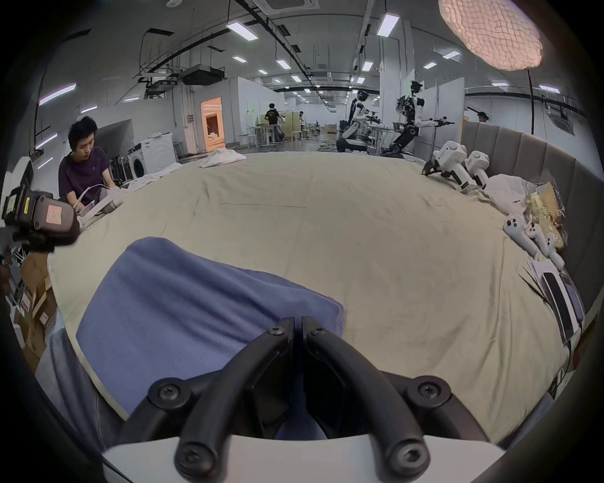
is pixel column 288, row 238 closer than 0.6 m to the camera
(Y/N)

Y

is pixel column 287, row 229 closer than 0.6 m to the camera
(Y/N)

Y

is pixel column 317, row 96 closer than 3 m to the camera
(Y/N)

N

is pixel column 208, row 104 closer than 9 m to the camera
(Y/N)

Y

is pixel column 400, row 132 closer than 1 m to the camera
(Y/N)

N

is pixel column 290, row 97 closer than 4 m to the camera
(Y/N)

N

